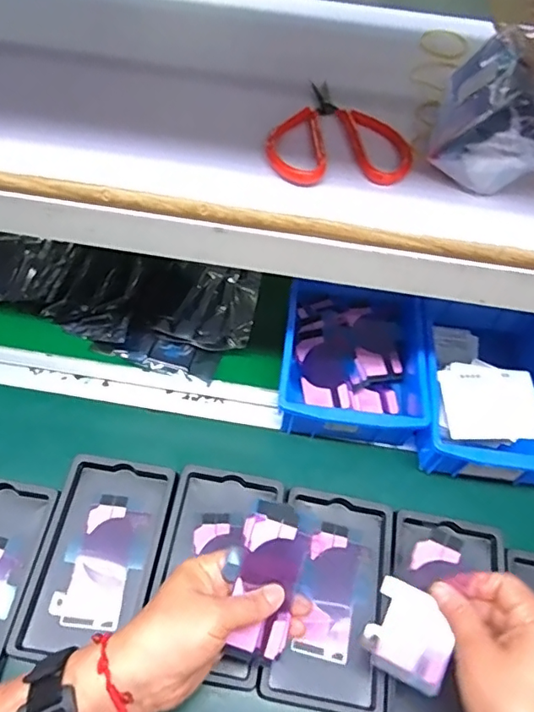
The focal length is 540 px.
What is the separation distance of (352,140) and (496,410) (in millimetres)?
261

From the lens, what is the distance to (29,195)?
36.4 centimetres

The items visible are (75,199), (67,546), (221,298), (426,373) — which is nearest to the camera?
(75,199)

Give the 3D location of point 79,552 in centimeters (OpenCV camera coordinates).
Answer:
(-15.5, 16.3, 44.1)

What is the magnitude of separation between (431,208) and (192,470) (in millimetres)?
289

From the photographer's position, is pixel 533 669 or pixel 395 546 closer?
pixel 533 669

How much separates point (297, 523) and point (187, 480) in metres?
0.124

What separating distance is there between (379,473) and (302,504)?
8.2cm

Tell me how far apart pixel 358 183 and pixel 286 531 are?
0.822ft

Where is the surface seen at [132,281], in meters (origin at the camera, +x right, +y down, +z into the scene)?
(-0.138, -0.076, 0.545)

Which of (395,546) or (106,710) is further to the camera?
(395,546)

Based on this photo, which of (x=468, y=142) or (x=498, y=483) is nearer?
(x=468, y=142)

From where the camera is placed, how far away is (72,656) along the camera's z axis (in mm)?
331

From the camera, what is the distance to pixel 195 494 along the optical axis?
47.0 cm

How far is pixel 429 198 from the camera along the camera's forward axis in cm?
36.7

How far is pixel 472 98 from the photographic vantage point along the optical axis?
14.15 inches

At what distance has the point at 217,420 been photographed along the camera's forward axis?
1.736ft

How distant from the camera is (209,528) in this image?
45.9 cm

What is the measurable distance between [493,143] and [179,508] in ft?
1.187

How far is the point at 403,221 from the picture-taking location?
362mm

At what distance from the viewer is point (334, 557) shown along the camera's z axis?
457 mm

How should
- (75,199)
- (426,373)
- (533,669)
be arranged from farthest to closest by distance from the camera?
1. (426,373)
2. (75,199)
3. (533,669)

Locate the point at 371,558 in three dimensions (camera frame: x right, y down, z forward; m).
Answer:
(0.089, 0.174, 0.458)
